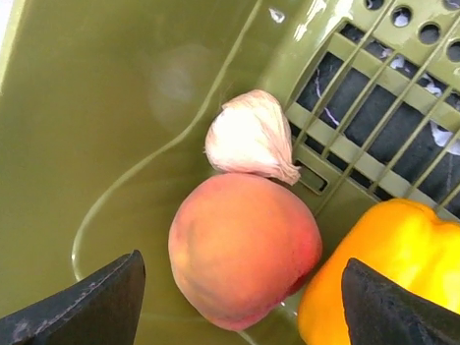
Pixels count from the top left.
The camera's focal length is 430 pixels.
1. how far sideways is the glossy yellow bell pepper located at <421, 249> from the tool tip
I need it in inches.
I'd say 2.8 in to the right.
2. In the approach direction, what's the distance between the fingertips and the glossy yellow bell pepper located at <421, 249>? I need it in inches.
The glossy yellow bell pepper located at <421, 249>: 0.5 in.
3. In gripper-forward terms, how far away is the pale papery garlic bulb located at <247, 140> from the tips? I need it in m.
Around 0.075 m to go.
